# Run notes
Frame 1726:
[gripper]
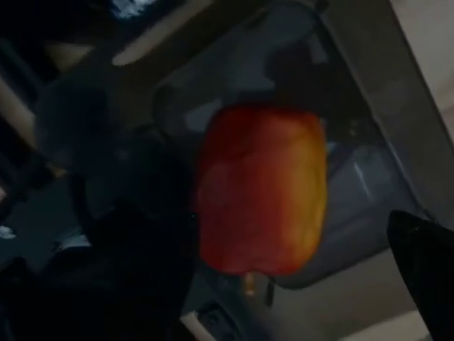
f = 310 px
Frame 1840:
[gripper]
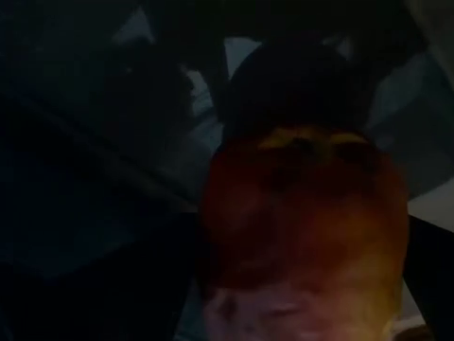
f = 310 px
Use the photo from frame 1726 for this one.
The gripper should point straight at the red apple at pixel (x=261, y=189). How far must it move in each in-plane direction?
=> 1.5 cm to the left, then 0.1 cm up.
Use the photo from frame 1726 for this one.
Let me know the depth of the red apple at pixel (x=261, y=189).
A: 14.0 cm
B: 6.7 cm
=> A
